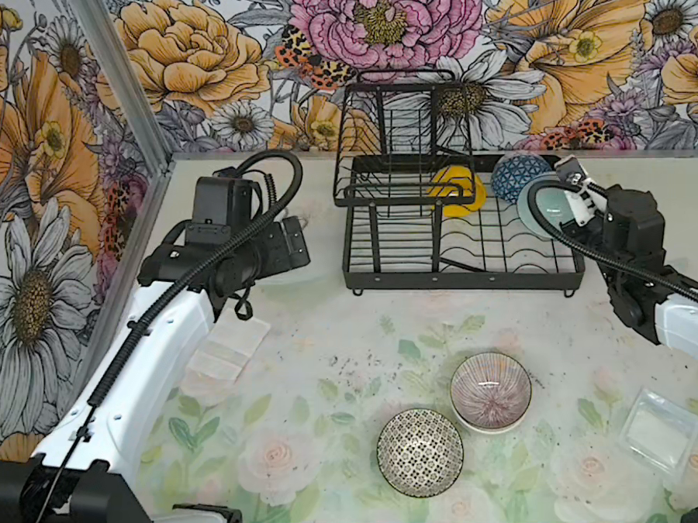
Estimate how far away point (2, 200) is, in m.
0.808
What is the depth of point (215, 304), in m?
0.575
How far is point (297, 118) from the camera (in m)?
1.212
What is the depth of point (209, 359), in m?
0.947
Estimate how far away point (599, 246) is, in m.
0.760
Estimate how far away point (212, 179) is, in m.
0.624
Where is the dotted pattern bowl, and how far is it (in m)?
(421, 452), 0.845 m
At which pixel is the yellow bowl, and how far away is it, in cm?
(456, 181), 83.8 cm
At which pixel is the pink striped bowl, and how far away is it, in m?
(492, 391), 0.877 m
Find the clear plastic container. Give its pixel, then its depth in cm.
(658, 433), 87.4 cm
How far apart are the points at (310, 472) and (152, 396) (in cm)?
42.6
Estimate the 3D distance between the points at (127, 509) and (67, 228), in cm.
66.7
